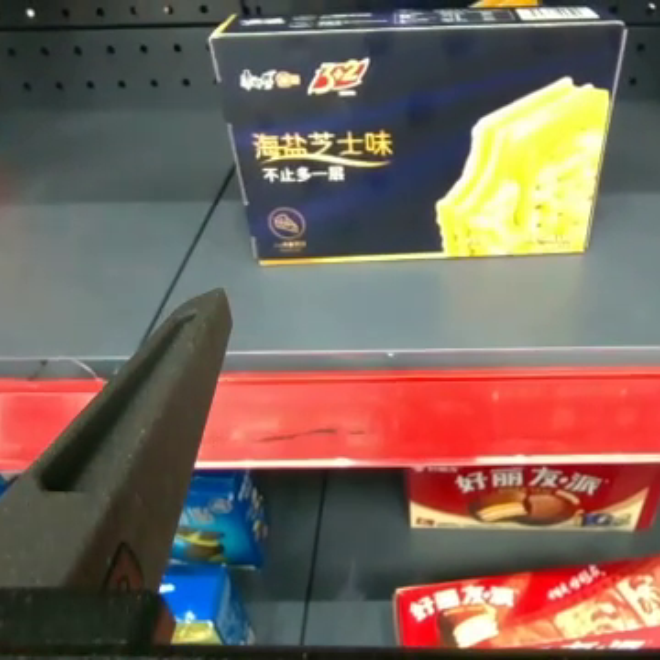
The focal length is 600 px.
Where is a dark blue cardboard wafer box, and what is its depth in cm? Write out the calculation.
Pixel: (418, 118)
Edge pixels: (231, 140), (607, 127)
Size in the image = √((607 − 231)² + (140 − 127)²) = 376 px
True size ≈ 16.7 cm
Depth = focal length × true size ÷ size in the image = 600 × 16.7 ÷ 376 = 26.6 cm
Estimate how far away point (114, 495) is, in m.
0.075
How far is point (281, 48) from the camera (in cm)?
24.2
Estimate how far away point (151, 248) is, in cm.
31.6
